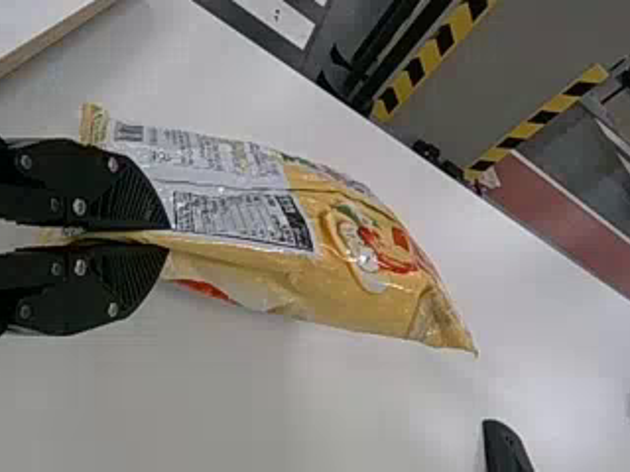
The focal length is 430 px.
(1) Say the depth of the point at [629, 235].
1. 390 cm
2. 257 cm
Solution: 1
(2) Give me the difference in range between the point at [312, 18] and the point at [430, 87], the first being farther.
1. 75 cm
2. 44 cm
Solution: 2
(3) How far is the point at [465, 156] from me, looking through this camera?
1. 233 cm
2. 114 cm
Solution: 1
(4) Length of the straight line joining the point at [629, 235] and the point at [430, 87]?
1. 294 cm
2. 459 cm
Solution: 1
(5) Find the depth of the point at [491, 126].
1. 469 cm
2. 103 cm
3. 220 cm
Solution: 3
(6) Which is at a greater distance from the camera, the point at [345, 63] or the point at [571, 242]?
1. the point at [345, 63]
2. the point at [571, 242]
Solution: 2
